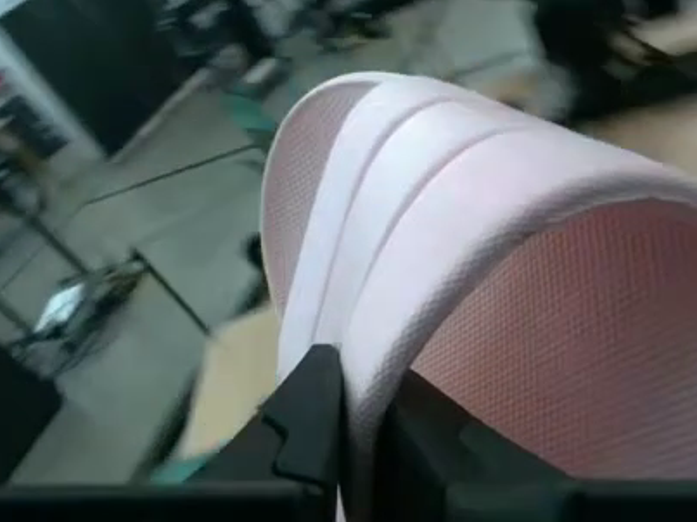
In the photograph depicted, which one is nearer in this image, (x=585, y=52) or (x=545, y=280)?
(x=545, y=280)

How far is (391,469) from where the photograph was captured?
0.250ft

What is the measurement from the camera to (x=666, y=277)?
4.57 inches

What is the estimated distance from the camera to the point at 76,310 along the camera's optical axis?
297.6 cm

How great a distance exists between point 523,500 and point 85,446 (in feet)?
8.537

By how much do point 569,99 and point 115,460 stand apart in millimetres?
2104

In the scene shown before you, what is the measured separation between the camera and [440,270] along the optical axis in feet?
0.268

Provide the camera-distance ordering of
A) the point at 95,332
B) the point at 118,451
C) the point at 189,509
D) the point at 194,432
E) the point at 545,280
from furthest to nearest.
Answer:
the point at 95,332 > the point at 118,451 > the point at 194,432 > the point at 545,280 > the point at 189,509

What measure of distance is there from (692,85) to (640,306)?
1.824ft

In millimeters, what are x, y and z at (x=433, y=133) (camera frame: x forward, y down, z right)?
(109, -24, 16)

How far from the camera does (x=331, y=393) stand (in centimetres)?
8.2

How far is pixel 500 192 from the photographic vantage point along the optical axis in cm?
8.4

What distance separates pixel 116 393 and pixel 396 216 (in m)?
2.660

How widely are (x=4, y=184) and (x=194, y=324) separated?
4.397 feet

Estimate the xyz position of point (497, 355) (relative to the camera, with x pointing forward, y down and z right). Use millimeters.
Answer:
(136, 22, 35)

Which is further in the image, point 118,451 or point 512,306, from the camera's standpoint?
point 118,451

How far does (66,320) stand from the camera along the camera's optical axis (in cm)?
292.6

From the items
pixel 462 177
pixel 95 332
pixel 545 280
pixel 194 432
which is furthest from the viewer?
pixel 95 332

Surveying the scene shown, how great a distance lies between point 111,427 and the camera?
226.5 cm

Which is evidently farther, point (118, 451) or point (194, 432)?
point (118, 451)

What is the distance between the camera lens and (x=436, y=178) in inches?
3.83

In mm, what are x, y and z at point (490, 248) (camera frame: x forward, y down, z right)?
(79, -2, 19)
